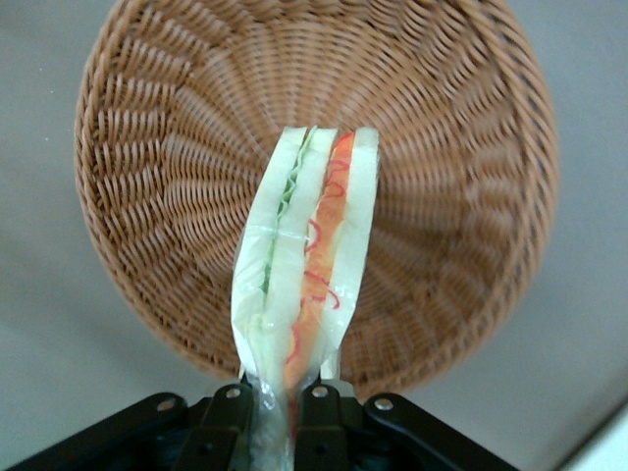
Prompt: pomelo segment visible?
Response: No.

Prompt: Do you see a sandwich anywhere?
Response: Yes.

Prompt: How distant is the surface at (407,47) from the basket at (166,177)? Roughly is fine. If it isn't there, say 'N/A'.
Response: 19 centimetres.

